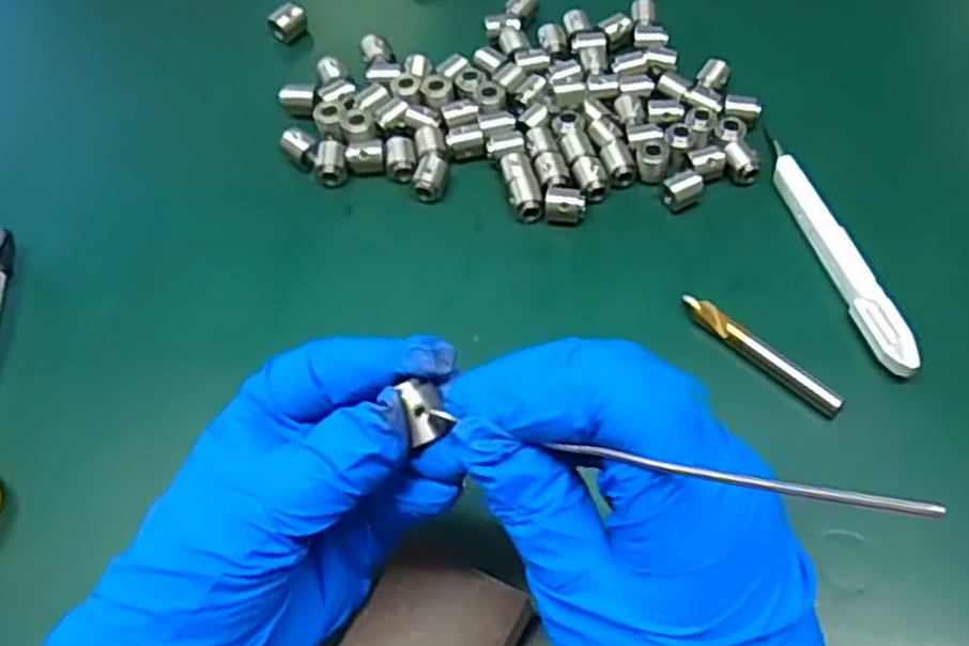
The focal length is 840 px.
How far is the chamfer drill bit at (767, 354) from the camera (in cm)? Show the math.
Endpoints: (682, 297), (840, 412)
Actual size ≈ 8.4 cm
Size in pixels = √((840 - 682)² + (412 - 297)²) = 195 px
Depth = focal length × actual size / size in pixels = 840 × 8.4 / 195 = 36.2 cm
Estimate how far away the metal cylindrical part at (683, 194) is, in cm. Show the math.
Endpoints: (683, 171), (683, 210)
Actual size ≈ 1.9 cm
Size in pixels = 210 - 171 = 39 px
Depth = focal length × actual size / size in pixels = 840 × 1.9 / 39 = 40.9 cm
